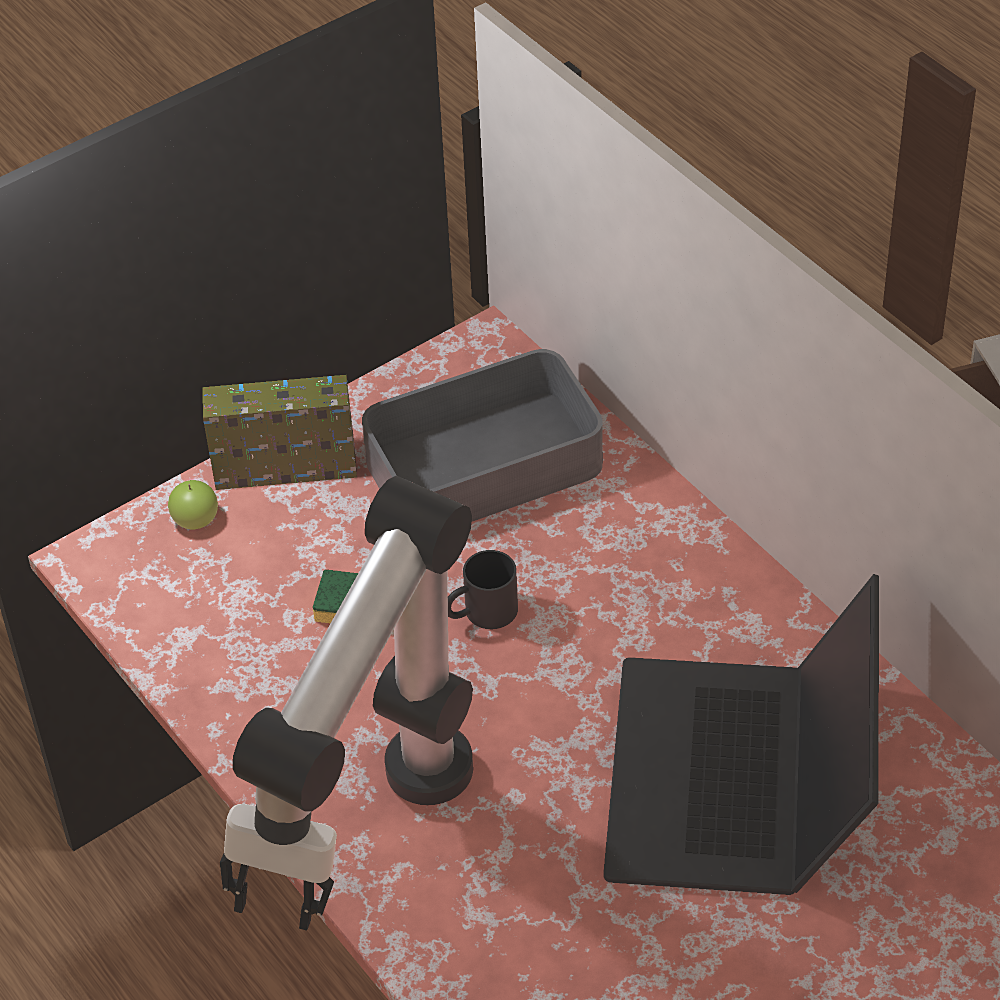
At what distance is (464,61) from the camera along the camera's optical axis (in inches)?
223.36

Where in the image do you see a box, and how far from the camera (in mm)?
(279, 432), 3515 mm

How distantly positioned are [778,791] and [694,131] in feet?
8.460

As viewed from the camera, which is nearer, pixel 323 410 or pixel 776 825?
pixel 776 825

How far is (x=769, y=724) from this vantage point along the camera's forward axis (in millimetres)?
3261

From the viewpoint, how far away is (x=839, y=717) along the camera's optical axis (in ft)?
10.238

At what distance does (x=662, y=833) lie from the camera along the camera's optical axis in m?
3.153

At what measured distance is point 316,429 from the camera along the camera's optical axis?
3.517m

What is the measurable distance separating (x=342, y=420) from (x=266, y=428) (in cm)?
10.7

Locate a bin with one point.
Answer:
(490, 434)

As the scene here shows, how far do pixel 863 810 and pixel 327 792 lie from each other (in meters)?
0.642

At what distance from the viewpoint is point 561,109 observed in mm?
3360

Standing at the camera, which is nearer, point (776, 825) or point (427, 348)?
point (776, 825)

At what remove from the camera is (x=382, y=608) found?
9.325 ft

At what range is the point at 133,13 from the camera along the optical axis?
5837 mm

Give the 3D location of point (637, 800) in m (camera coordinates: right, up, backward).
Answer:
(0.176, -0.384, -3.188)

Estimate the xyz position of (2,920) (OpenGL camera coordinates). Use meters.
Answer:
(-0.832, -0.704, -4.170)

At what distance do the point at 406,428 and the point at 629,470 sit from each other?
0.331 meters

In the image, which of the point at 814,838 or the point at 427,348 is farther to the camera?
the point at 427,348
